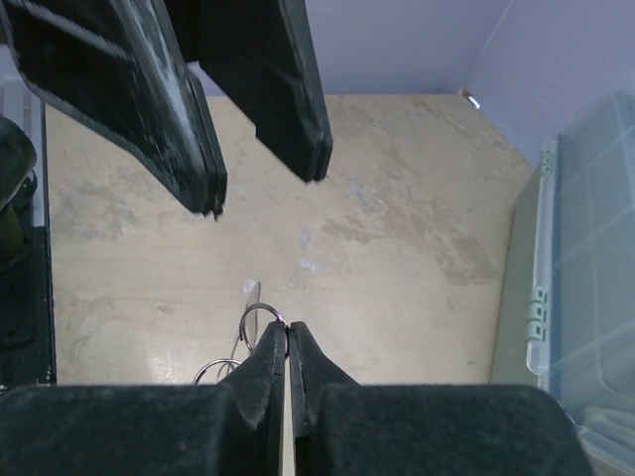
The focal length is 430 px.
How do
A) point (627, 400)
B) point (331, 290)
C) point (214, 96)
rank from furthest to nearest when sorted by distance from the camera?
1. point (214, 96)
2. point (331, 290)
3. point (627, 400)

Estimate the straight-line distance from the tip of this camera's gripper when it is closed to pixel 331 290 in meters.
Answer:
0.312

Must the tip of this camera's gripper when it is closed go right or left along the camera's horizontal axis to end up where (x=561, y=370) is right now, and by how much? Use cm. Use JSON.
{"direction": "right", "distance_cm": 18.1}

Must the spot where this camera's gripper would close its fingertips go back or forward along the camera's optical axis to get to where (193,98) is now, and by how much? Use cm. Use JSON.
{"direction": "back", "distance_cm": 5.5}

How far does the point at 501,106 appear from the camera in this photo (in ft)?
2.662

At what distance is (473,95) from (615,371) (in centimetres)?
70.8

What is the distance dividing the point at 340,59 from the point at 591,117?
37.8 cm

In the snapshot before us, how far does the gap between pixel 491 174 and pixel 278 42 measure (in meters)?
0.638

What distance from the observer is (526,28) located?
0.750 m

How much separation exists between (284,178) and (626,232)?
0.360 meters

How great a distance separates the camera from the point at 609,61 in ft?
2.106

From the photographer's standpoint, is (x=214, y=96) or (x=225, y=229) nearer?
(x=225, y=229)

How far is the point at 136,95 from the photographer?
0.093 m

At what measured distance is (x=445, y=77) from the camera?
2.767ft

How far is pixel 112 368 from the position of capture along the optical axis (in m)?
0.346

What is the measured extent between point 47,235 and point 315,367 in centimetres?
41.4

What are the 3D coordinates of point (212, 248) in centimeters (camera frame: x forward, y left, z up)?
(45.2, 11.2, -1.1)

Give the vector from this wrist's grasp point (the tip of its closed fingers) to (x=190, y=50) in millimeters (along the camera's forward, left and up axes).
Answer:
(1, 33, 102)

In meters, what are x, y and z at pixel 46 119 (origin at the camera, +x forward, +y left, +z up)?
(0.517, 0.340, 0.148)

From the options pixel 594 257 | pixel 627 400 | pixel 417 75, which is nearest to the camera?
pixel 627 400

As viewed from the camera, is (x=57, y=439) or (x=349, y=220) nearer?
(x=57, y=439)

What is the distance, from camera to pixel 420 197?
59.9 cm

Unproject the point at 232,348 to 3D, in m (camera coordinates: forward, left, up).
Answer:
(0.384, 0.077, -0.100)

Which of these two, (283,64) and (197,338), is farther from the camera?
(197,338)

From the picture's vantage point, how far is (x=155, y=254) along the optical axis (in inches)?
16.88

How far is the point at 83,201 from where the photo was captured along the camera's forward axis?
1.473 ft

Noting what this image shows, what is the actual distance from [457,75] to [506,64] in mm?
92
